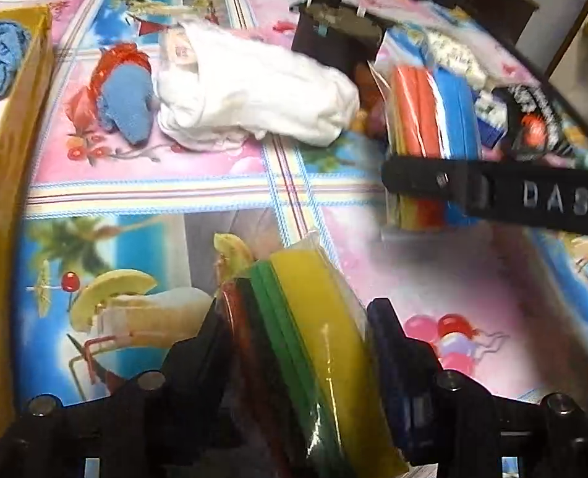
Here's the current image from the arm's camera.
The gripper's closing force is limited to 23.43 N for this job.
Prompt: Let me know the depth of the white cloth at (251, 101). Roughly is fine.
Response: It's 18 cm away.

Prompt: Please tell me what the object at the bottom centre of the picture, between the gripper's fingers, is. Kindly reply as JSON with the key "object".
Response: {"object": "a pack with coloured stripes in clear wrapping"}

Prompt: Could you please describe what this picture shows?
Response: A gripper reaches over a table with a colourful patterned cloth, on which lie striped packs in clear wrapping, a bundled white cloth and various other small items.

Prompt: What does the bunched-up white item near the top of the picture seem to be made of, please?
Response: It seems to be made of fabric.

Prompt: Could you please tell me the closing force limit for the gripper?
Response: 23.43 N

